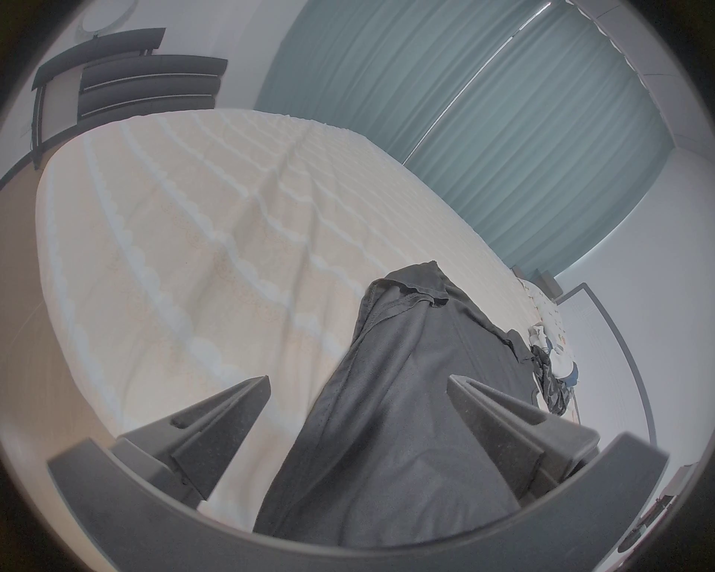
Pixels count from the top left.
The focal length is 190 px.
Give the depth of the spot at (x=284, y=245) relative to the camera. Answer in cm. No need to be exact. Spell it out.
Twenty centimetres
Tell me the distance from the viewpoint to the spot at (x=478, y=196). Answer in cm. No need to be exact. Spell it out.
One hundred twenty-seven centimetres
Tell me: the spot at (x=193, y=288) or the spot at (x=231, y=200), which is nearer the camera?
The spot at (x=193, y=288)
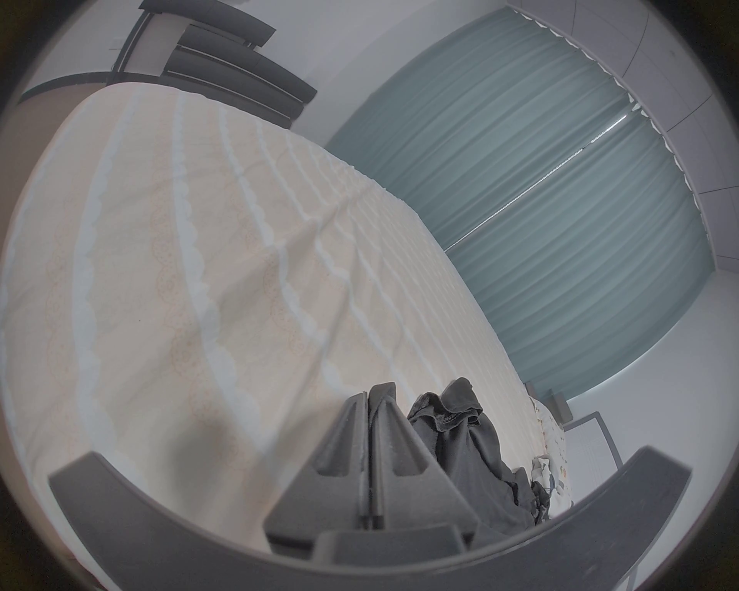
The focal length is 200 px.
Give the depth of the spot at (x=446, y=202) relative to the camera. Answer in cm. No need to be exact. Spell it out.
One hundred forty centimetres
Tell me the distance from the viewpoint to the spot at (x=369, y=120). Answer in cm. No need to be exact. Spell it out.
One hundred fifty-two centimetres
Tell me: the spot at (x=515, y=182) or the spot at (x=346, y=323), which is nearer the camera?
The spot at (x=346, y=323)
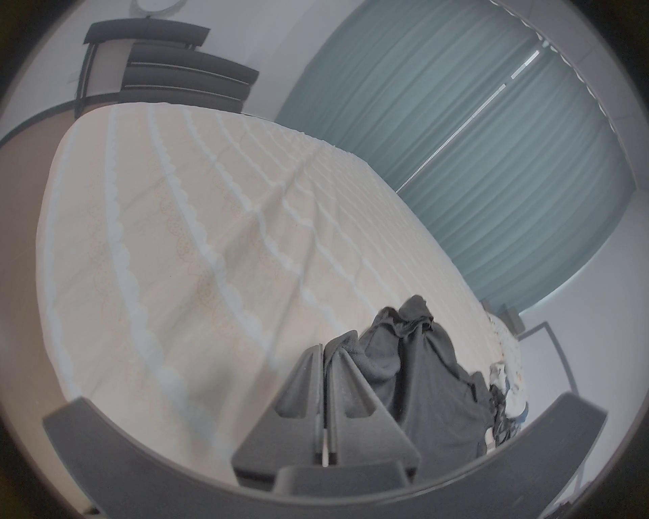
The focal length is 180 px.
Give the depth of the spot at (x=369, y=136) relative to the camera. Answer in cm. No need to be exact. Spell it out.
One hundred thirty-five centimetres
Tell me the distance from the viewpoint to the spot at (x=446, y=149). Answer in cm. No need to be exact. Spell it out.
One hundred eight centimetres
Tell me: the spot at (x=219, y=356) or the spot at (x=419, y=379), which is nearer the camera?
The spot at (x=219, y=356)
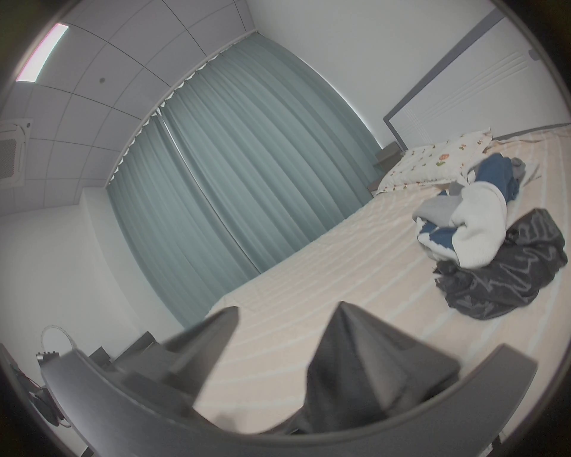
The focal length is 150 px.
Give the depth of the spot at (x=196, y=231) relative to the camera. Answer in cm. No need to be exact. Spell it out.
One hundred fifty-four centimetres
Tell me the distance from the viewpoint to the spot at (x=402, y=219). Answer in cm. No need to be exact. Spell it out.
Forty-nine centimetres
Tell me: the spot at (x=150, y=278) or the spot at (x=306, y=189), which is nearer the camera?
The spot at (x=306, y=189)
